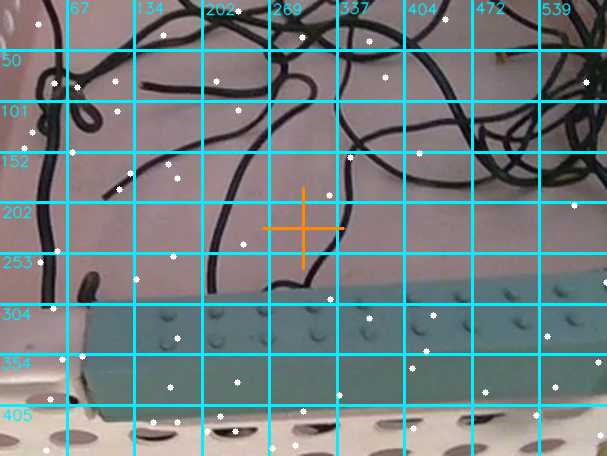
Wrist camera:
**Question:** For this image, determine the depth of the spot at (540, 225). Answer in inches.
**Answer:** 8.2 inches.

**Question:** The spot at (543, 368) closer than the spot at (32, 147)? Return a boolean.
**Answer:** True

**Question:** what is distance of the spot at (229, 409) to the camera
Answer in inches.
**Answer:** 4.2 inches.

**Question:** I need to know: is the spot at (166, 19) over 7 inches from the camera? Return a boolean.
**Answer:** True

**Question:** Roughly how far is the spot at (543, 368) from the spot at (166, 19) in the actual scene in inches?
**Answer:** 8.2 inches.

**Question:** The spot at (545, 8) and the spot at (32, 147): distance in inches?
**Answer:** 7.3 inches.

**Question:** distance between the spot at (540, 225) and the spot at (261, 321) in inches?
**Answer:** 5.1 inches.

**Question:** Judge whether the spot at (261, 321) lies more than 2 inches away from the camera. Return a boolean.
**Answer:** True

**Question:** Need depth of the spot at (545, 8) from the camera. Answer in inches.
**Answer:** 10.8 inches.

